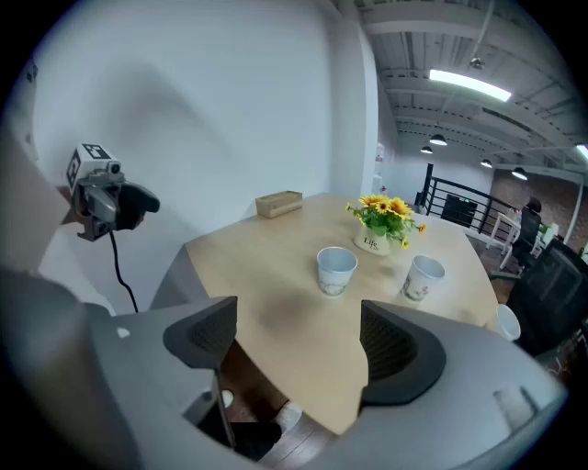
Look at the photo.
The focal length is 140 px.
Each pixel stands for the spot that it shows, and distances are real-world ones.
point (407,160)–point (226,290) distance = 6.214 m.
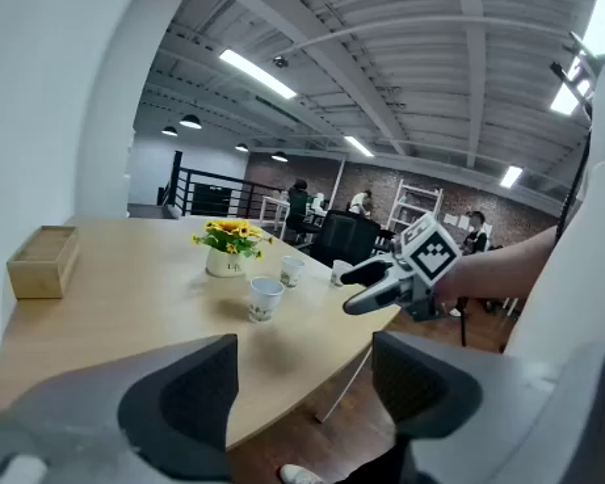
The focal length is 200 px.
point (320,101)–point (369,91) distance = 1.273 m.
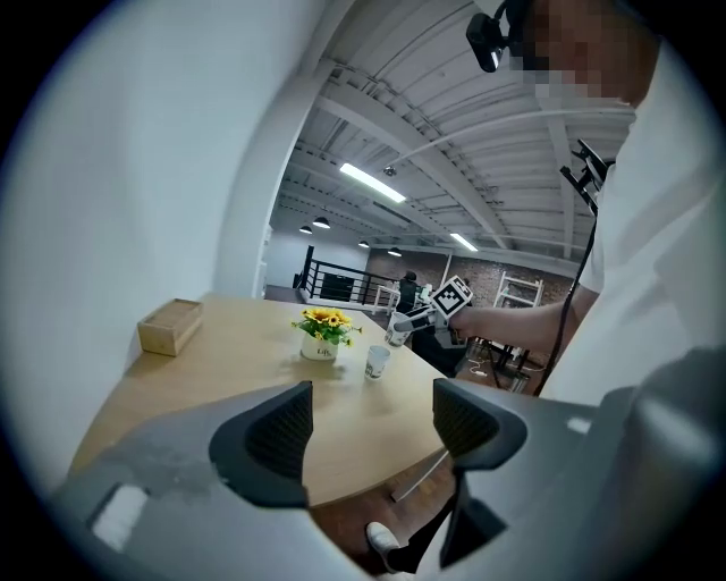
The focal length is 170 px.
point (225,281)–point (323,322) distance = 1.057 m.
